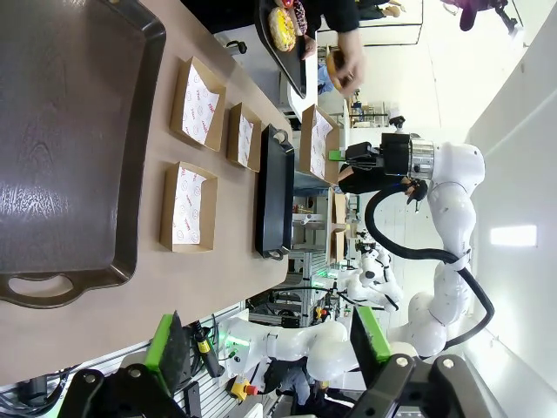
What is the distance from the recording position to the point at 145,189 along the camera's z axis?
44.2 cm

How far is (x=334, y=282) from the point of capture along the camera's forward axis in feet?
8.956

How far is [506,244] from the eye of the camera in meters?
2.402

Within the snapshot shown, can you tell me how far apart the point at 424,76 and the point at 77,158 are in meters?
5.478

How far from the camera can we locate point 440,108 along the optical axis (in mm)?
4313

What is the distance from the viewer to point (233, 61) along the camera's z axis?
2.289ft

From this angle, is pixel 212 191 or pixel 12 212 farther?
pixel 212 191

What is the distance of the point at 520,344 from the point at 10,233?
2945 mm

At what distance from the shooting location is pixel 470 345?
293.3 cm

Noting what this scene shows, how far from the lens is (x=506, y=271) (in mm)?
2338

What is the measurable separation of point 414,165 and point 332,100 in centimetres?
411.3

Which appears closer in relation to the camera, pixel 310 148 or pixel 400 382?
pixel 400 382

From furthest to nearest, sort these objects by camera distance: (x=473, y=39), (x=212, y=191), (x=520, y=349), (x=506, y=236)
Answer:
(x=473, y=39), (x=506, y=236), (x=520, y=349), (x=212, y=191)

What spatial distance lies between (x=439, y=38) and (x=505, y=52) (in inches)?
80.75

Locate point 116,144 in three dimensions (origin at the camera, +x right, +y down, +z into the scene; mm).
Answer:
(-215, -91, 373)

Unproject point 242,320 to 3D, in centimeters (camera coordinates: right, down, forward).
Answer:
(-12.8, 38.1, 107.4)

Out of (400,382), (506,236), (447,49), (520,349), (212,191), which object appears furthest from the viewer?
(447,49)

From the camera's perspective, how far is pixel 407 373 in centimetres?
7.9

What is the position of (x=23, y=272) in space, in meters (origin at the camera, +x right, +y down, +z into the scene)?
(-0.262, 0.061, 0.245)

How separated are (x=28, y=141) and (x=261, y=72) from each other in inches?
88.82

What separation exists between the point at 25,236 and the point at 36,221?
0.021 meters

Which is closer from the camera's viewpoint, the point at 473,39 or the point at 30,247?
the point at 30,247

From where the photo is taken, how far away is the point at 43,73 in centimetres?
24.9
